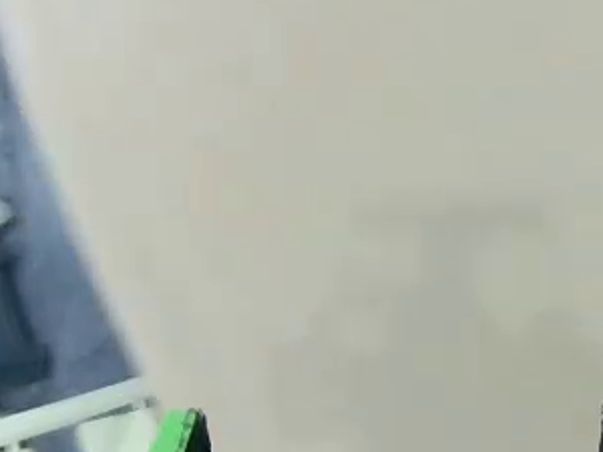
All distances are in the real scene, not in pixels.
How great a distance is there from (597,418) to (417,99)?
15.8cm

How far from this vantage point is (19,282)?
5.207ft

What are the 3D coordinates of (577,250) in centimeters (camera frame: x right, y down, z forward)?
(11.3, 1.0, 28.3)

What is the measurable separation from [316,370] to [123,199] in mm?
136

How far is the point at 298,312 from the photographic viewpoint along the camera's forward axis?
34.0cm

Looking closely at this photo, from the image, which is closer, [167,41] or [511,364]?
[511,364]

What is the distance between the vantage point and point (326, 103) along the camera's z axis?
326mm

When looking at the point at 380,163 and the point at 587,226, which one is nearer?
the point at 587,226

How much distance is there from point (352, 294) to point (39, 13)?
0.246 meters

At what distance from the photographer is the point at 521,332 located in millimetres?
295

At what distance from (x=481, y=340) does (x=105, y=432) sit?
106.2cm

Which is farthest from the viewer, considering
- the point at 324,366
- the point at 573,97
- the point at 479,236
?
the point at 324,366

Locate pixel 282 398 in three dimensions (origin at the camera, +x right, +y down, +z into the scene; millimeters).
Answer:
(-10, 84, 347)

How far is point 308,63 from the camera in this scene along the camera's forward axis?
328 mm

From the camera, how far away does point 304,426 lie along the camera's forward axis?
343 millimetres

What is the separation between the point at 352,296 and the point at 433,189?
0.061 m

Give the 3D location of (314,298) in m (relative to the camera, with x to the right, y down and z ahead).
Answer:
(0.006, 0.033, 0.336)

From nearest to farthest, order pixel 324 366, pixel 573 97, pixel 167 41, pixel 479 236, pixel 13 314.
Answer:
pixel 573 97 < pixel 479 236 < pixel 324 366 < pixel 167 41 < pixel 13 314

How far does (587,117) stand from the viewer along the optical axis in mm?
277

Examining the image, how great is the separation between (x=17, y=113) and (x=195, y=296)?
1.374m

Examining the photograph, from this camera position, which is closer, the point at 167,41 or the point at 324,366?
the point at 324,366

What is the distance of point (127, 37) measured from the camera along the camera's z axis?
1.219ft

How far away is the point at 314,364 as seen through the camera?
1.110ft
